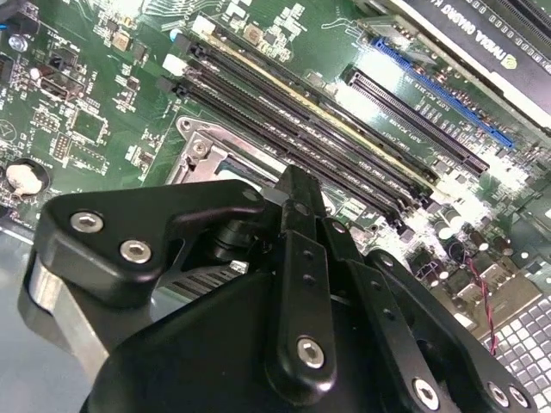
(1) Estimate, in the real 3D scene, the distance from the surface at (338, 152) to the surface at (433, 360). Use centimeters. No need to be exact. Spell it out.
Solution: Twelve centimetres
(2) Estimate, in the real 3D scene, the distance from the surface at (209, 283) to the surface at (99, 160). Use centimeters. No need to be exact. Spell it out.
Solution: Ten centimetres
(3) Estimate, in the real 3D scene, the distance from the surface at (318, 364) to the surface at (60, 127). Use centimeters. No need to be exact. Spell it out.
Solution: Nineteen centimetres
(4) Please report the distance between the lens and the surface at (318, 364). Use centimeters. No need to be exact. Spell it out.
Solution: Six centimetres
